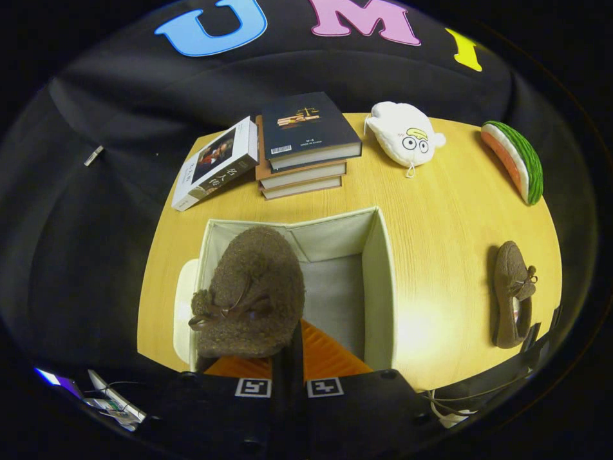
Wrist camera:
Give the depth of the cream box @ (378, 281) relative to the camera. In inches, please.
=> 8.7 inches
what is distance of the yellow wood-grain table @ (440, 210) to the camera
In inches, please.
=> 14.5 inches
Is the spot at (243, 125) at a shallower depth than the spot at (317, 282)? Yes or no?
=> No
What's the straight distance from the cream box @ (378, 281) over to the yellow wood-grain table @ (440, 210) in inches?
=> 10.6 inches
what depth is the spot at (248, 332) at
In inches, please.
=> 3.8 inches
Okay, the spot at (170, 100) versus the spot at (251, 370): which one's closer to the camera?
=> The spot at (251, 370)
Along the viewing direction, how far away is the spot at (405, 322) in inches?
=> 11.5 inches
